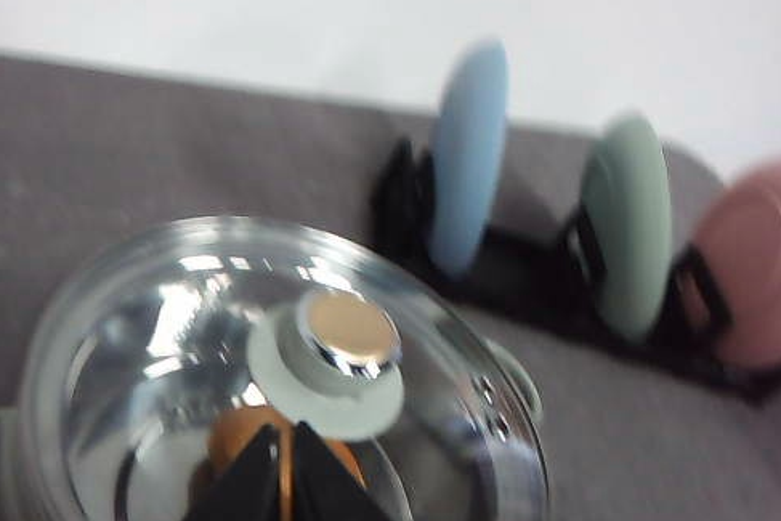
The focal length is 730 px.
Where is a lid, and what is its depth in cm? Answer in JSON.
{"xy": [204, 318], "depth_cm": 40.7}
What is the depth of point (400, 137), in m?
0.858
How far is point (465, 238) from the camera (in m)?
0.570
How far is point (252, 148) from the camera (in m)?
0.733
